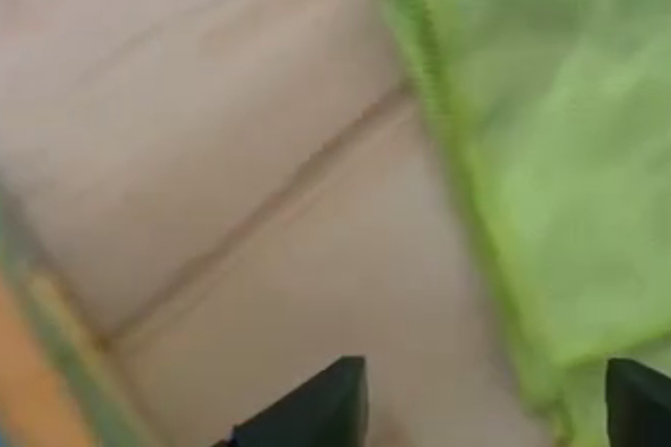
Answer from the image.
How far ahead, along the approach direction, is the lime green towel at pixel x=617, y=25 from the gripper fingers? approximately 10.3 cm
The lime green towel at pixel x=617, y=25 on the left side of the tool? no
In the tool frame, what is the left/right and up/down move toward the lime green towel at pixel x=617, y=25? 4.4 cm to the right, 5.8 cm up
